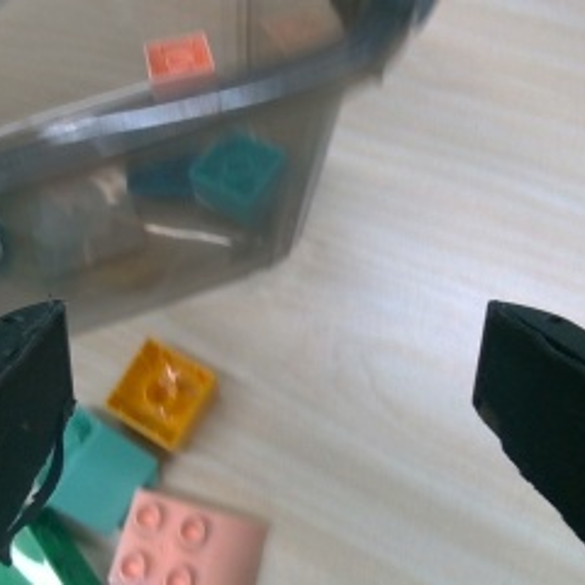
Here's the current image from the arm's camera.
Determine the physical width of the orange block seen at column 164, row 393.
0.033m
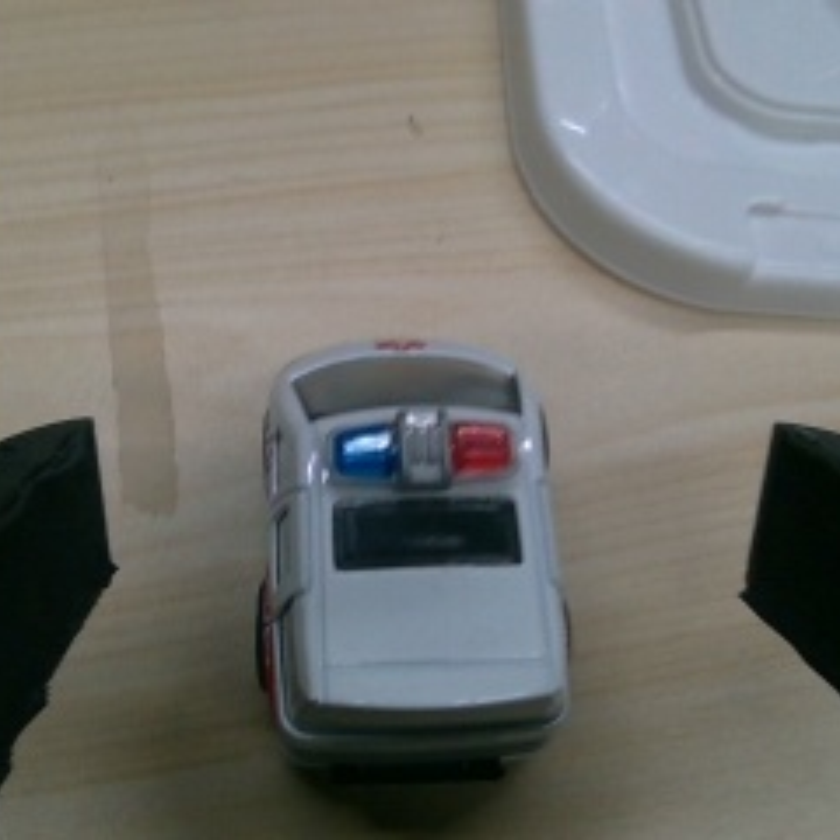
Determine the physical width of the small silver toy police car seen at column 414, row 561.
0.033m
